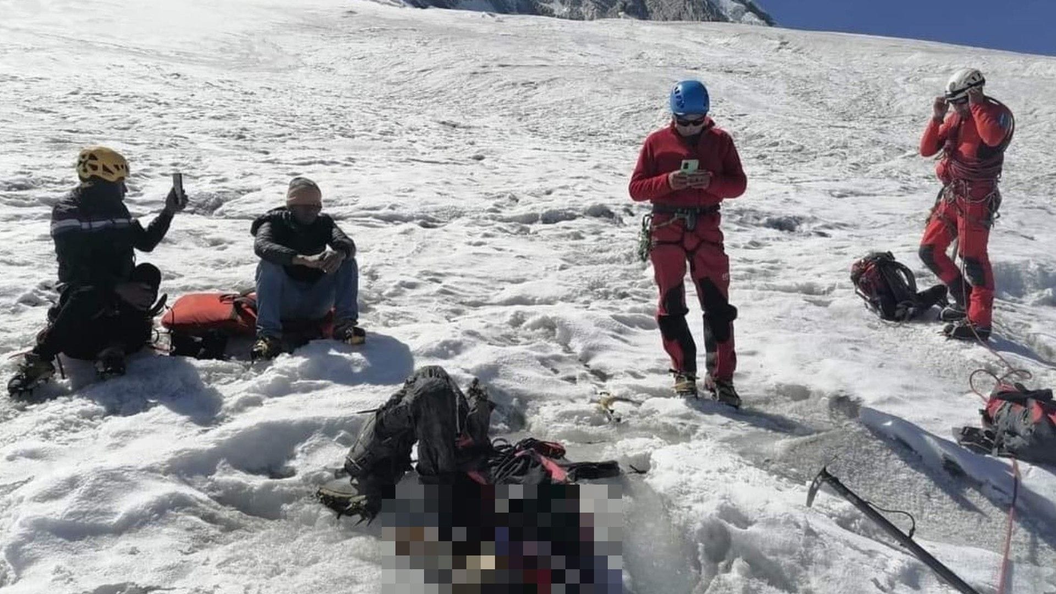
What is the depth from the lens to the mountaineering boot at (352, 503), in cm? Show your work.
Opposite edges: (323, 484), (373, 519)
Physical size parallel to the image plane: about 29.3 cm
Apparent size = sqrt((373 - 323)^2 + (519 - 484)^2) = 61 px
Focal length: about 820 px
Depth = focal length * physical size / apparent size = 820 * 29.3 / 61 = 393.9 cm
